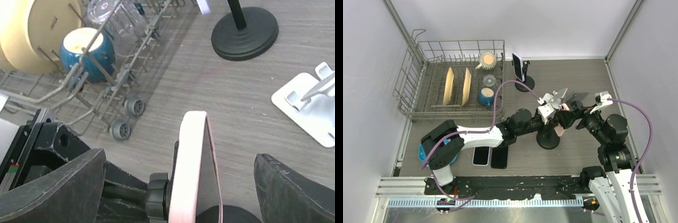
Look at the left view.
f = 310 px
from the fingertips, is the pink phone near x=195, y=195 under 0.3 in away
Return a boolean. False
